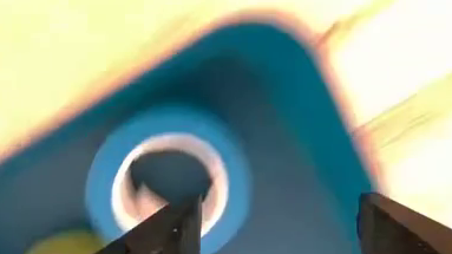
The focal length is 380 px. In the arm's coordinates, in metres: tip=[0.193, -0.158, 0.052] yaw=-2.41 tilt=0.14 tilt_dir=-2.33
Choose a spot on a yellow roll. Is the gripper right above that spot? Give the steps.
Yellow roll: pixel (61, 251)
Going straight down, the gripper lands at: (245, 133)
Gap right in the picture ≈ -0.081 m
Gap up in the picture ≈ -0.045 m
Picture right, in the arm's axes = (cos(yaw), sin(yaw)) = (cos(-2.41), sin(-2.41)) = (-0.744, -0.668)
Picture up, in the arm's axes = (-sin(yaw), cos(yaw)) = (0.668, -0.744)
Move = gap right × picture right + gap up × picture up = -0.081 × (-0.744, -0.668) + (-0.045) × (0.668, -0.744) = (0.030, 0.088) m
Goal = tip + move = (0.193, -0.158) + (0.030, 0.088) = (0.223, -0.070) m
Length of the move = √(0.030² + 0.088²) = 0.093 m
Lined up (within 0.02 m)? 0.093 ≥ 0.02, so no
